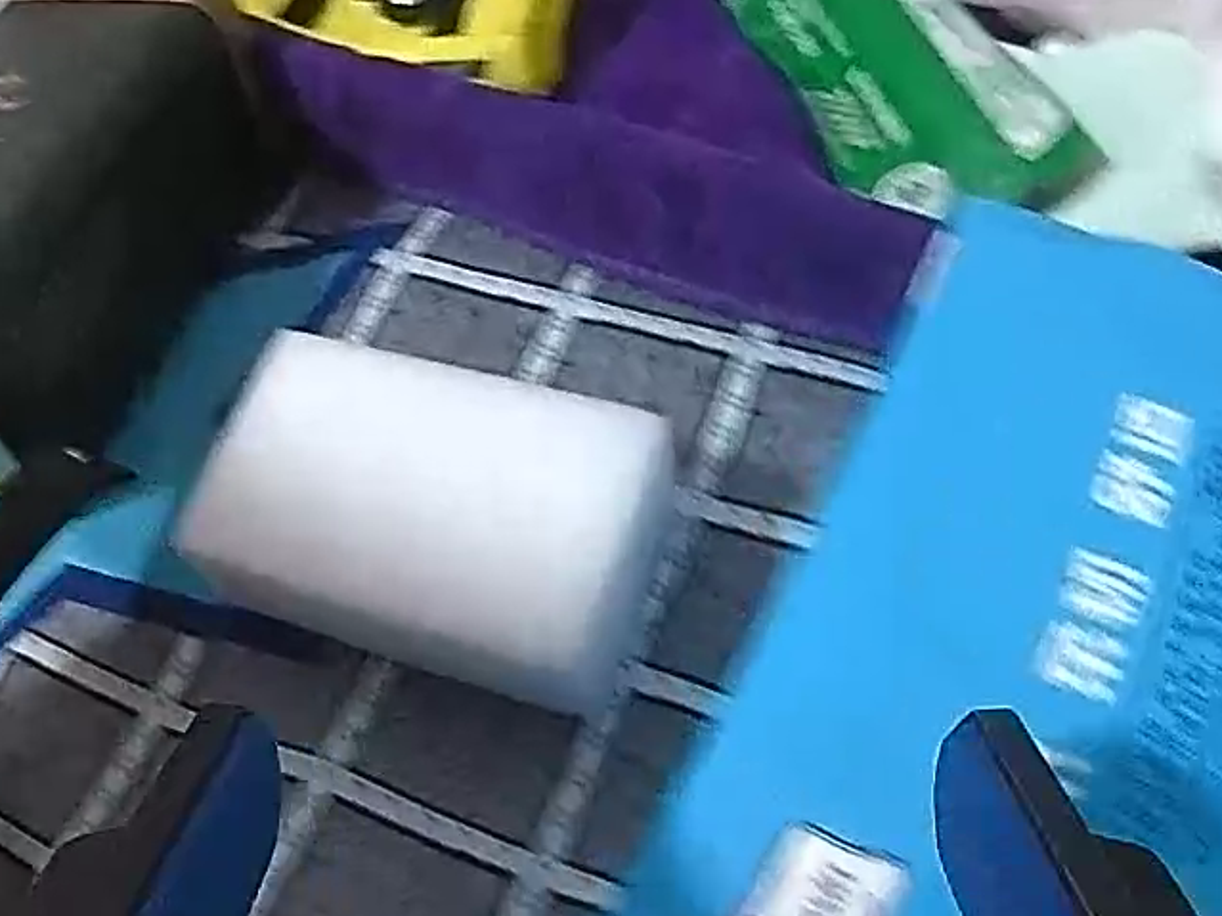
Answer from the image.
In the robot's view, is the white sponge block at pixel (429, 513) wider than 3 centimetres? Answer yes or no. Yes
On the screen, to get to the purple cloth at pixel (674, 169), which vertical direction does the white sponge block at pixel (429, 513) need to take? Up
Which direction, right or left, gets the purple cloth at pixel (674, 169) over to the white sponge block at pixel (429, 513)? Left
